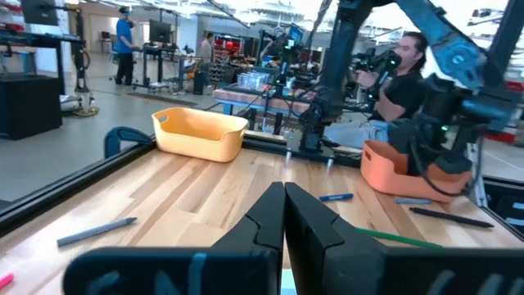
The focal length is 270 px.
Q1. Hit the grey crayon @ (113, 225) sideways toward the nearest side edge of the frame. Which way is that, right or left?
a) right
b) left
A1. b

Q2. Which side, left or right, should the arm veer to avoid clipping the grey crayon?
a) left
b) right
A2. b

